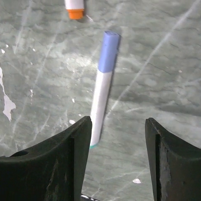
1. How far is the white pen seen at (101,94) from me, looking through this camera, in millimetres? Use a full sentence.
In this image, the depth of the white pen seen at (101,94) is roughly 167 mm.
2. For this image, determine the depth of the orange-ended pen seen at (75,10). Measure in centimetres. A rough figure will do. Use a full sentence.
In camera coordinates, the orange-ended pen seen at (75,10) has a depth of 13 cm.
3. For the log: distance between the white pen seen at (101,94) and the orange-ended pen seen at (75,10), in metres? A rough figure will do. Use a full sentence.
The estimated distance from the orange-ended pen seen at (75,10) to the white pen seen at (101,94) is 0.07 m.
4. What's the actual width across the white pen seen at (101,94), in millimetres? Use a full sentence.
Edge to edge, the white pen seen at (101,94) spans 14 mm.
